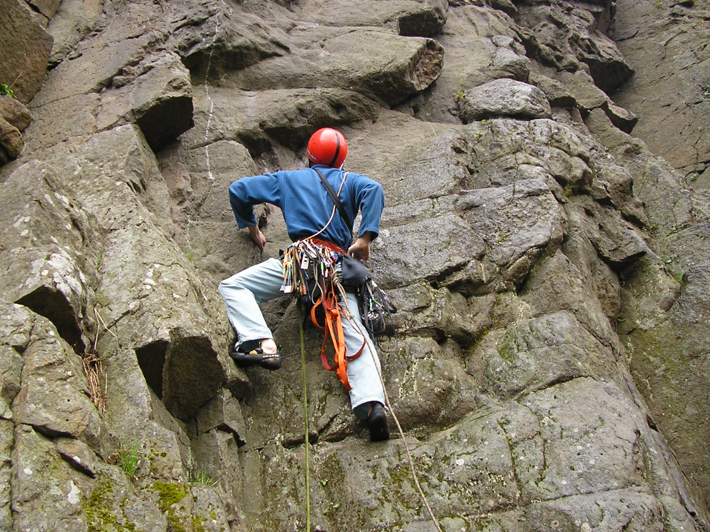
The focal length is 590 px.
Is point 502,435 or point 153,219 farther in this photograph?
point 153,219

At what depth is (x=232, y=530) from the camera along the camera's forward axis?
295 centimetres

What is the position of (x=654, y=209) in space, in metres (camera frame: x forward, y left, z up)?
(6.56, -3.28, 0.62)

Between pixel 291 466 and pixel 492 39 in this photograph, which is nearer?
pixel 291 466

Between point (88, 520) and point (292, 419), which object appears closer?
point (88, 520)

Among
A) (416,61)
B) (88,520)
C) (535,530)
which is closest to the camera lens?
(88,520)

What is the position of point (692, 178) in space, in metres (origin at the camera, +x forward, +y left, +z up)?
(8.25, -4.63, 1.21)

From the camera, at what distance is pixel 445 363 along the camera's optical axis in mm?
4128

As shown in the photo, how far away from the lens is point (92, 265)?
3.74 m

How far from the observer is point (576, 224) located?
205 inches

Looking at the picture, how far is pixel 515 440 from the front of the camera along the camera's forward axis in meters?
3.61

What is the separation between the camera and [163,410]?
11.2 feet

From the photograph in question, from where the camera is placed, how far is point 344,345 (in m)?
3.89

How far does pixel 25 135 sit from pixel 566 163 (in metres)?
5.06

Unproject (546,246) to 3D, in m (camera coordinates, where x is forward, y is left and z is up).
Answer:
(4.81, -1.55, 0.16)

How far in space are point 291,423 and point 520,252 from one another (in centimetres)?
228

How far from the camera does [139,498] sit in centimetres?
259

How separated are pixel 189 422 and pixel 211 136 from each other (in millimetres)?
3102

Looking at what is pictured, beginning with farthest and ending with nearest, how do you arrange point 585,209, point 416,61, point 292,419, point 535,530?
point 416,61
point 585,209
point 292,419
point 535,530

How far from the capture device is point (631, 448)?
11.5ft

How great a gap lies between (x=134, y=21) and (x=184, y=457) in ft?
16.8

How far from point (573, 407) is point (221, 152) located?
12.5ft

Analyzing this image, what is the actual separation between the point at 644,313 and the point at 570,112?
3.87 meters
